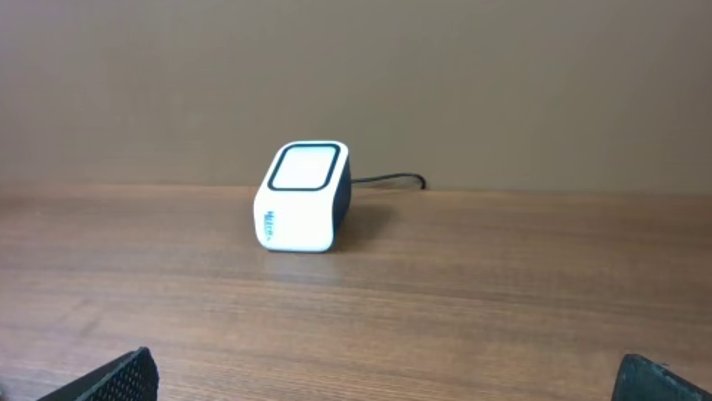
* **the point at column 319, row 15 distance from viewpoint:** 586 mm
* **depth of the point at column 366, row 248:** 519 mm
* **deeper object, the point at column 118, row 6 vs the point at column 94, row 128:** the point at column 94, row 128
